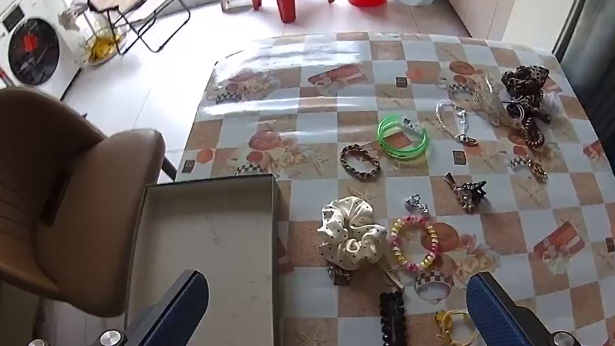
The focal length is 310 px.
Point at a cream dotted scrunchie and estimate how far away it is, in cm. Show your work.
Pixel: (350, 234)
Endpoints: (321, 242), (376, 224)
Size in pixels = √((376 − 321)² + (242 − 224)²) = 58 px
Physical size ≈ 7.1 cm
Distance = focal length × physical size / size in pixels = 310 × 7.1 / 58 = 37.9 cm
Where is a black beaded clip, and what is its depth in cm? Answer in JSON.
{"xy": [391, 304], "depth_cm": 34.6}
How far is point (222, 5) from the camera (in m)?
1.778
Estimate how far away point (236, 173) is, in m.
0.459
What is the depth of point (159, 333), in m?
0.074
